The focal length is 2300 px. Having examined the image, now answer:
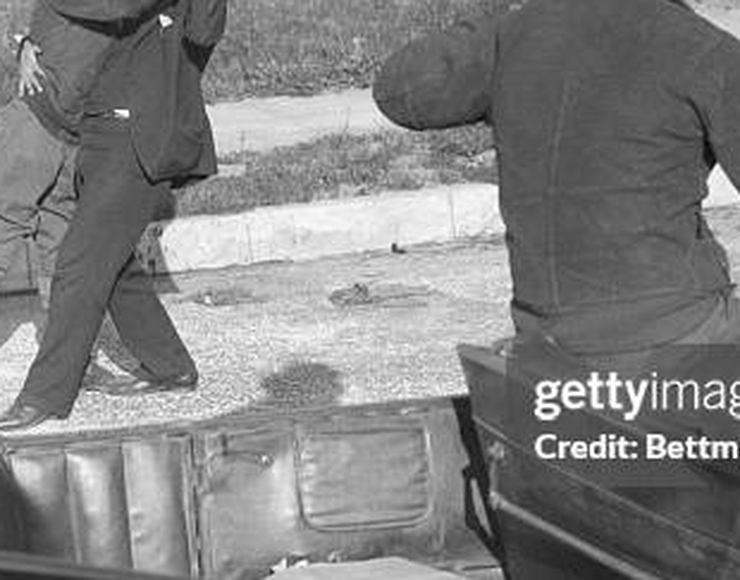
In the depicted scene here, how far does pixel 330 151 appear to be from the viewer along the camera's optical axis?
36.3 feet

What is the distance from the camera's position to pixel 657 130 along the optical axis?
13.7ft

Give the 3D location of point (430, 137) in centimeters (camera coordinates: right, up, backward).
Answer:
(30, 75, -1125)

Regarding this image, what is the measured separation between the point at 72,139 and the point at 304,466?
316cm

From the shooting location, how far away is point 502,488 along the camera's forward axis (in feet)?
14.2

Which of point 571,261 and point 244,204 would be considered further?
point 244,204

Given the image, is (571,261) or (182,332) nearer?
(571,261)

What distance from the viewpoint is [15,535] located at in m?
4.54

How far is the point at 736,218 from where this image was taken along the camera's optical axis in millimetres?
10265

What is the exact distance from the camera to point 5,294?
9.01 metres

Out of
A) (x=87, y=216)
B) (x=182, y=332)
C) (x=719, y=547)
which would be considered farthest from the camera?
(x=182, y=332)

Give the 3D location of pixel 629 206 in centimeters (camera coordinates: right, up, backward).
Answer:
(47, 15, -421)

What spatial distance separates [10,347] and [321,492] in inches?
157

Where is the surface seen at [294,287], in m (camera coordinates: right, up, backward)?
(-0.30, 0.01, -9.29)

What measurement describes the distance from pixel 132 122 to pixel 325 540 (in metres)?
2.81

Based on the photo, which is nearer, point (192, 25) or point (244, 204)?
point (192, 25)

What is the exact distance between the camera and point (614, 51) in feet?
13.8

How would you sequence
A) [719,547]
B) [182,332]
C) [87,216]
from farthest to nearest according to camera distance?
[182,332] > [87,216] > [719,547]

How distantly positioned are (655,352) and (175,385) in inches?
146

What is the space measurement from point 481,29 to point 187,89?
3.08 metres

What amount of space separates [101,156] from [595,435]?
3.48m

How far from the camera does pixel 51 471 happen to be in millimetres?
4564

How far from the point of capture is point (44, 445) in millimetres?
4590
